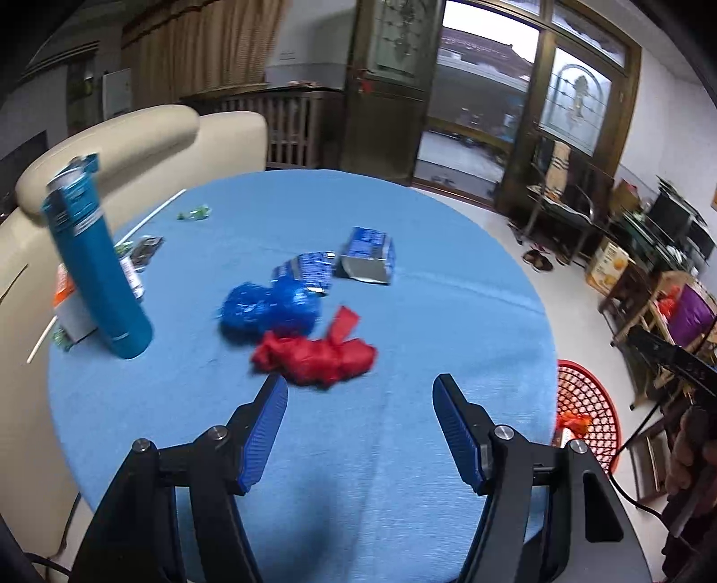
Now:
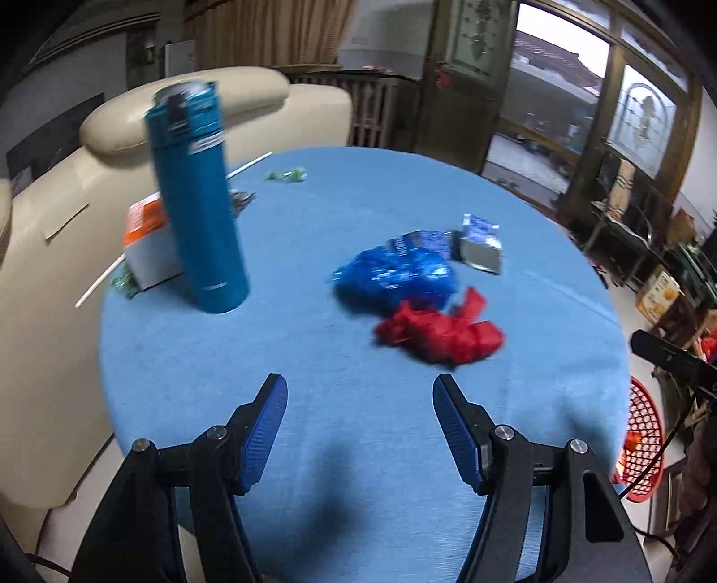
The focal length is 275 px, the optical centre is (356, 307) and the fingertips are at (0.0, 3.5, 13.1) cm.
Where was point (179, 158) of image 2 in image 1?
[69, 239]
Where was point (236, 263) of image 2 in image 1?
[137, 314]
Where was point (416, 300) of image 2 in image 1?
[279, 329]
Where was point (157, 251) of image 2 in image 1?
[78, 310]
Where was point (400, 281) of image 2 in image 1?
[259, 314]
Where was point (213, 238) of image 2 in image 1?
[110, 297]
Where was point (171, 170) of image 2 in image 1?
[67, 249]
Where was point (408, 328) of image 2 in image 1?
[272, 356]
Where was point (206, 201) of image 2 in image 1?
[99, 268]
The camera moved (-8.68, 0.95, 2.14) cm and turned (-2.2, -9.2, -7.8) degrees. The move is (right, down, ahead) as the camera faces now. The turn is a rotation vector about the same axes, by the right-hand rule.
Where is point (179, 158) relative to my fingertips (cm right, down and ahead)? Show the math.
Match in image 1: (69, 239)
Lens distortion: too large to triangulate
Estimated depth: about 13.8 cm
Right of the camera: about -12.1 cm
Down from the camera: about -10.2 cm
Offset = (right, down, depth) - fingertips = (-12.1, -10.2, 13.8) - (0.0, 3.5, 13.1) = (-12.1, -13.7, 0.7) cm
Would closing now pinch that exact spot? no
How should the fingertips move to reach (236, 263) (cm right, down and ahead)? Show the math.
Match in image 1: (137, 314)
Lens distortion: too large to triangulate
Estimated depth: about 23.9 cm
Right of the camera: about -11.3 cm
Down from the camera: about -4.1 cm
Offset = (right, down, depth) - fingertips = (-11.3, -4.1, 23.9) - (0.0, 3.5, 13.1) = (-11.3, -7.6, 10.8) cm
Would closing now pinch that exact spot? no
